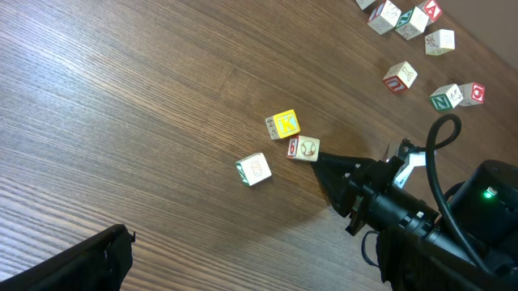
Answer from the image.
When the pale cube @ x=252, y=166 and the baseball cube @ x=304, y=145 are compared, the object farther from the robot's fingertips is the baseball cube.
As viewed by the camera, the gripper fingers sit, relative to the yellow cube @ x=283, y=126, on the left.
